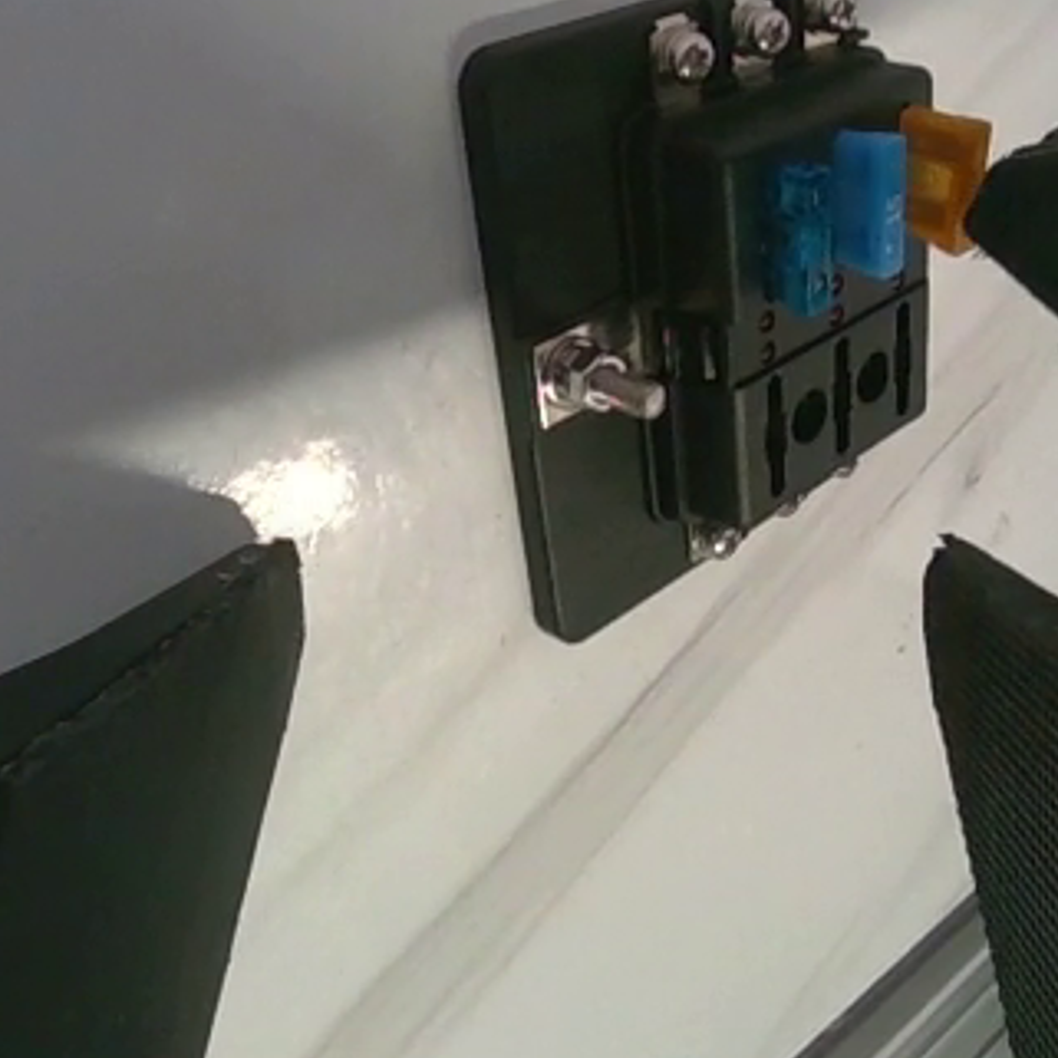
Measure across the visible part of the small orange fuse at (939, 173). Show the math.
True size ≈ 1.7 cm
Endpoints: (931, 243), (947, 115)
Size in pixels = √((947 − 931)² + (243 − 115)²) = 129 px
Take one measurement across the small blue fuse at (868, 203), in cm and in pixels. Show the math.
True size ≈ 1.8 cm
Endpoints: (868, 133), (868, 275)
Size in pixels = 275 − 133 = 142 px
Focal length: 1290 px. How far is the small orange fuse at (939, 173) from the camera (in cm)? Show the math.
Depth = focal length × true size ÷ size in pixels = 1290 × 1.7 ÷ 129 = 17.0 cm
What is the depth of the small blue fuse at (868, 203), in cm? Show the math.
Depth = focal length × true size ÷ size in pixels = 1290 × 1.8 ÷ 142 = 16.4 cm
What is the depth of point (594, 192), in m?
0.164
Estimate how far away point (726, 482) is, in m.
0.176
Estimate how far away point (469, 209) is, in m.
0.156
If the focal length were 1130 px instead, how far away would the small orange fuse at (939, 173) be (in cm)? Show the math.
Depth = focal length × true size ÷ size in pixels = 1130 × 1.7 ÷ 129 = 14.9 cm
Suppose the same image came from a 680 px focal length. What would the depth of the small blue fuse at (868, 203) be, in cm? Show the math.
Depth = focal length × true size ÷ size in pixels = 680 × 1.8 ÷ 142 = 8.6 cm
